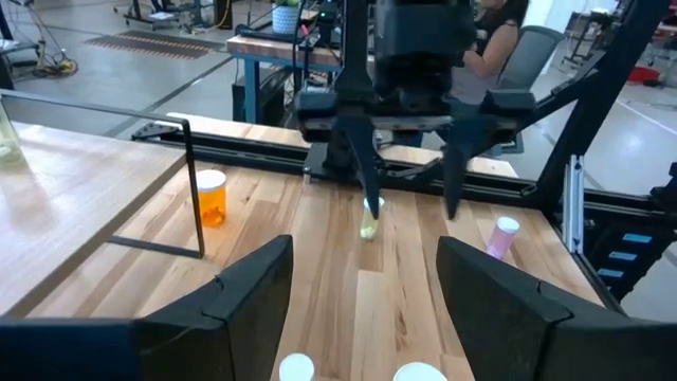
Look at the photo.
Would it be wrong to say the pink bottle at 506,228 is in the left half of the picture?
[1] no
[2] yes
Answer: 2
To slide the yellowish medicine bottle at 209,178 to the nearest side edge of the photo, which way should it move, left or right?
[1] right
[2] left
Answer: 2
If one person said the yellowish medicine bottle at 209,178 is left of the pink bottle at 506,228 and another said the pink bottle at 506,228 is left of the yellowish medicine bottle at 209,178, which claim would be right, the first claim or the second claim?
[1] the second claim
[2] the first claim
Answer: 2
